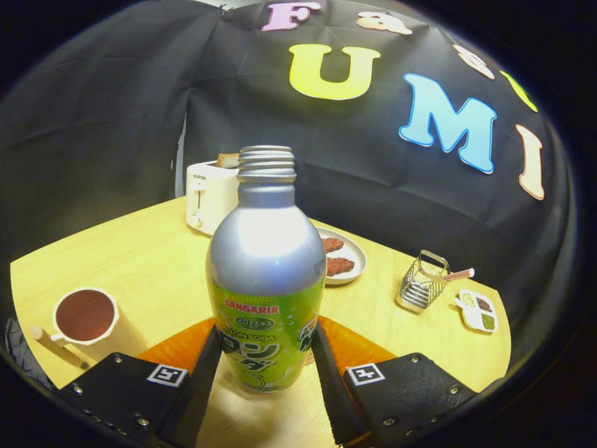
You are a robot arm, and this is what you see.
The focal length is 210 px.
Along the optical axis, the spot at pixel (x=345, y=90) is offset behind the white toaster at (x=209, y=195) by 0.118m.
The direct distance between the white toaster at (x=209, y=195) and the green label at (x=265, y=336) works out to 0.376m.
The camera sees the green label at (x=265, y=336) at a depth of 0.090m.
